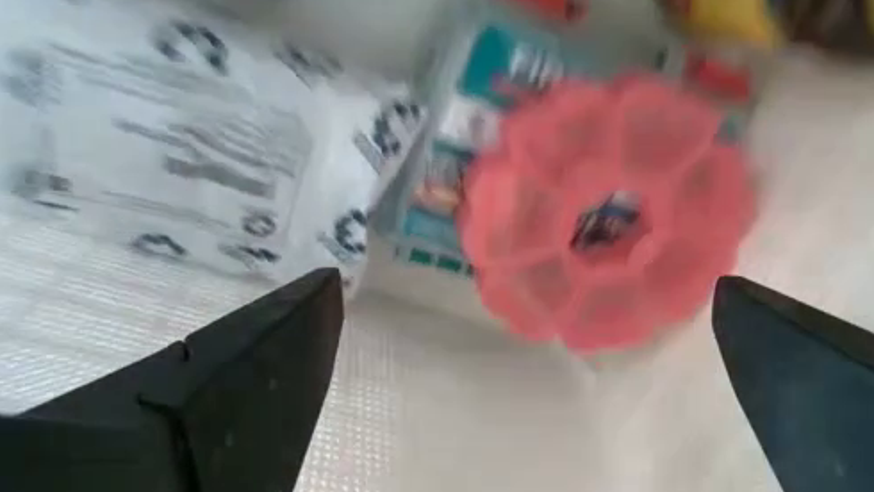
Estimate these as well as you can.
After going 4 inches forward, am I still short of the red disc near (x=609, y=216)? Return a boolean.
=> true
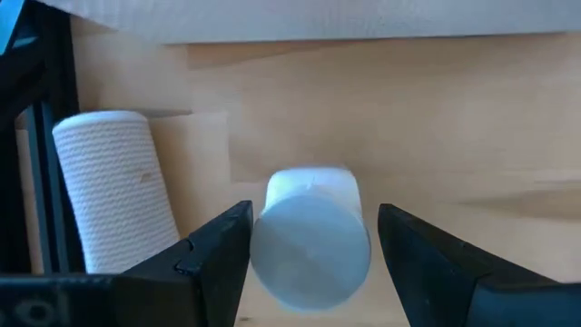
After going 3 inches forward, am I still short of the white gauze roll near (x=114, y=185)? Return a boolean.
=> false
